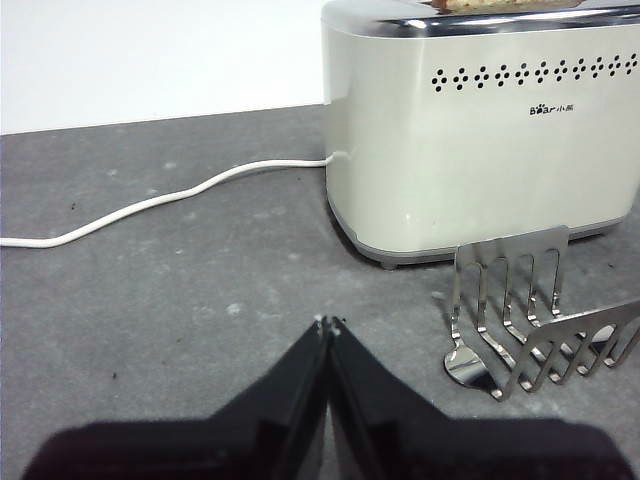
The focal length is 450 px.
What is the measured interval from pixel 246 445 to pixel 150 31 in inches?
28.08

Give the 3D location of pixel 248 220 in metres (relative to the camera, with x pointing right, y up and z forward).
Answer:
(-0.076, 0.019, 0.436)

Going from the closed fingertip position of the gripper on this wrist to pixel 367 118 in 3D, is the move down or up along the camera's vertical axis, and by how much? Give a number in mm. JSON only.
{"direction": "up", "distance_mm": 106}

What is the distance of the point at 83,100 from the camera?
0.671 m

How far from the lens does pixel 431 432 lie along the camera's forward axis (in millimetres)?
55

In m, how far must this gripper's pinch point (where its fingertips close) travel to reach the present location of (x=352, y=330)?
0.176

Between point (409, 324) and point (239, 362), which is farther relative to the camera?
point (409, 324)

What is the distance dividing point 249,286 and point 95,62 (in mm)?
495

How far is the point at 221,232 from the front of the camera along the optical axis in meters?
0.418

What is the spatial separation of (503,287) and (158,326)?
9.77 inches

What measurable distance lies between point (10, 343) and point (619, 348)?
15.54 inches

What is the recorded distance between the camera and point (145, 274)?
1.205ft

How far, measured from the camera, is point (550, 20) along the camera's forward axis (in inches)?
10.43

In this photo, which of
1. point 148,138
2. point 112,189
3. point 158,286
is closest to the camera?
point 158,286

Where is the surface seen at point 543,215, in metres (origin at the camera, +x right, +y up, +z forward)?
(0.163, 0.019, 0.344)

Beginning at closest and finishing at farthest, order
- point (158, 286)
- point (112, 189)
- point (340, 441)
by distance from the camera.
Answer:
1. point (340, 441)
2. point (158, 286)
3. point (112, 189)

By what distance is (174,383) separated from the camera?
0.274 metres

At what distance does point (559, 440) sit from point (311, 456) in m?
0.062

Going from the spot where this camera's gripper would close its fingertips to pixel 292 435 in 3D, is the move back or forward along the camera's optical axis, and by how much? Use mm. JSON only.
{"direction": "back", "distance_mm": 55}

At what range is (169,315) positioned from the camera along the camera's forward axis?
1.066ft

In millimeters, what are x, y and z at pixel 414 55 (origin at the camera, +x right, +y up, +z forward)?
(50, 107, 263)

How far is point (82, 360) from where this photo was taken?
292 millimetres

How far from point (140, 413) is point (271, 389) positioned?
20.4cm

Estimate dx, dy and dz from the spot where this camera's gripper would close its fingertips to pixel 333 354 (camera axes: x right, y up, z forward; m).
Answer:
(0.001, 0.000, -0.027)

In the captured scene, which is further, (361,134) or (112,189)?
(112,189)

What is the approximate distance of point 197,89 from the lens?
27.57 inches

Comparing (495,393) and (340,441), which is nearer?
(340,441)
